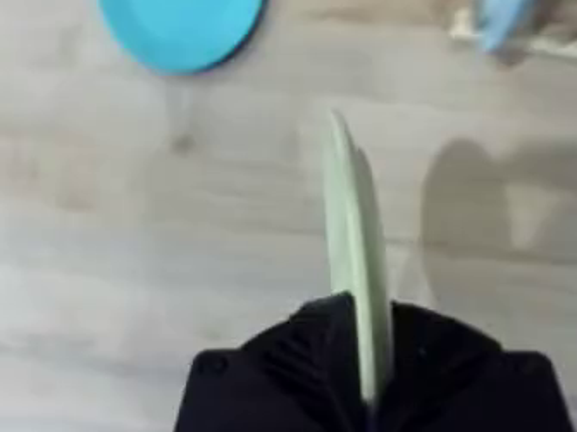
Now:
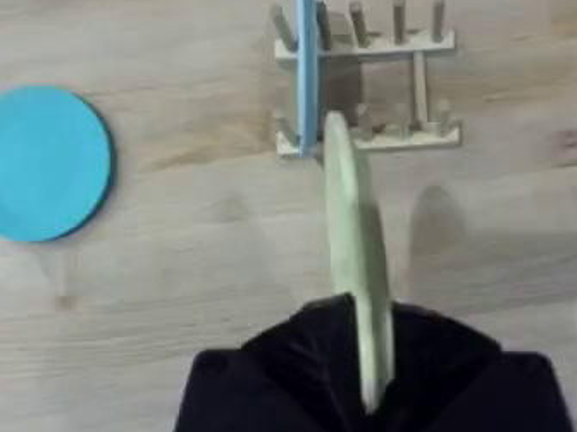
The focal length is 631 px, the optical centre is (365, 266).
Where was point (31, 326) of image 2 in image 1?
[145, 160]
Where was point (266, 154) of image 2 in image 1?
[437, 31]
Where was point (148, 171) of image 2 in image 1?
[301, 19]
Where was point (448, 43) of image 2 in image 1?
out of view
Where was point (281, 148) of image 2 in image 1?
[457, 29]
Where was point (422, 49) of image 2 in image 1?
out of view
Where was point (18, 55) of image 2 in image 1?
out of view
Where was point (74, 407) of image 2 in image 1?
[173, 254]
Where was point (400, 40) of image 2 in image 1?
out of view
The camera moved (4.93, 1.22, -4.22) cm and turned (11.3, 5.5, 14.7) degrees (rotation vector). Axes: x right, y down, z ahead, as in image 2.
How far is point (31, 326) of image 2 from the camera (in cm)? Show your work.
Match in image 1: (145, 160)
Lens distortion: small
Corrected for the turn = (145, 160) rotated by (-11.3, -5.5, -14.7) degrees = (72, 352)
Shift in x = 72 − 31 = 41 px
Pixels from centre = 72 − 365 = -293 px
Depth = (focal length × move right − pixels from centre × move ahead) / shift = (631 × 4.93 − (-293) × (-4.22)) / 41 = (3110.83 − 1236.46) / 41 = 1874.37 / 41 = 45.7 cm
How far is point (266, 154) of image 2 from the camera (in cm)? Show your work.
Match in image 1: (437, 31)
Lens distortion: small
Corrected for the turn = (437, 31) rotated by (-11.3, -5.5, -14.7) degrees = (331, 162)
Shift in x = 331 − 266 = 65 px
Pixels from centre = 331 − 365 = -34 px
Depth = (focal length × move right − pixels from centre × move ahead) / shift = (631 × 4.93 − (-34) × (-4.22)) / 65 = (3110.83 − 143.48) / 65 = 2967.35 / 65 = 45.7 cm
